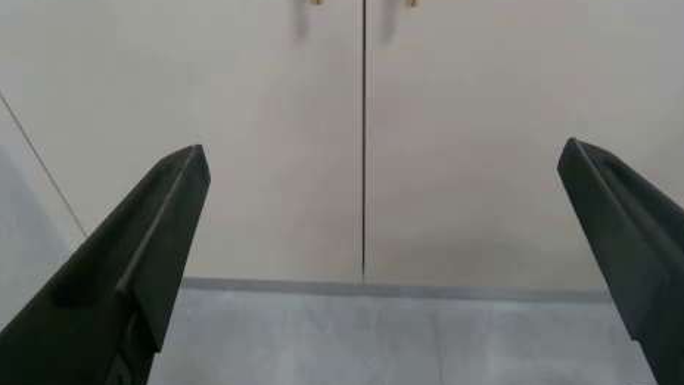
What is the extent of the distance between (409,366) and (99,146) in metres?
0.528

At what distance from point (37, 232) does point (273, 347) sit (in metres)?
0.370

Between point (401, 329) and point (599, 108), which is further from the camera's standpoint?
point (401, 329)

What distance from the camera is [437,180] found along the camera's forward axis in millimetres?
574

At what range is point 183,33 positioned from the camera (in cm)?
45.3

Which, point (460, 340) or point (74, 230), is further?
point (460, 340)

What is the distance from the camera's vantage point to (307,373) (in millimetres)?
732

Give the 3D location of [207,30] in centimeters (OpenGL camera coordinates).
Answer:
(-12.7, 15.3, -45.0)

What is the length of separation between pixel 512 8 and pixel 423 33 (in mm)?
81

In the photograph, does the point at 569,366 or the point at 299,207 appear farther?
the point at 569,366

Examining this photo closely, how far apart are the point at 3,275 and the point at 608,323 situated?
0.870 metres

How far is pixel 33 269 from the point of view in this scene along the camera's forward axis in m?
0.615

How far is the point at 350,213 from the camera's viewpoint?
2.028ft

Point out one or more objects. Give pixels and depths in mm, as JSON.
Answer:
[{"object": "cupboard doors", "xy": [176, 86], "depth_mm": 494}]

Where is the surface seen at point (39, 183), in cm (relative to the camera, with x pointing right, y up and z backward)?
(-37.6, 1.1, -59.8)

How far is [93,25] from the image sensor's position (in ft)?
1.480

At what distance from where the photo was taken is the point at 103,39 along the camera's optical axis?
0.460 m

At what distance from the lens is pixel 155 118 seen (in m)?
0.525
